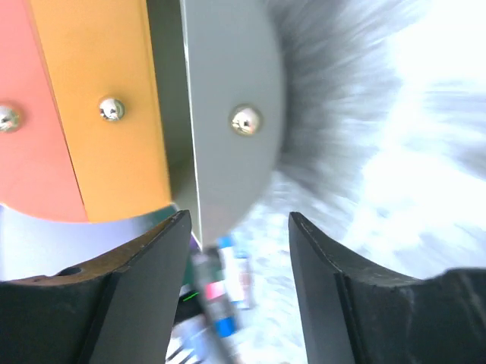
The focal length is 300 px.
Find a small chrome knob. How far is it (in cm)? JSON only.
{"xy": [112, 109], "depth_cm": 23.5}
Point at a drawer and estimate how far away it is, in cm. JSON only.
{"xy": [96, 47], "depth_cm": 22.2}
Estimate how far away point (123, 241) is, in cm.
69.3
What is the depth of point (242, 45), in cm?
18.0
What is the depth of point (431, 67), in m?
0.142
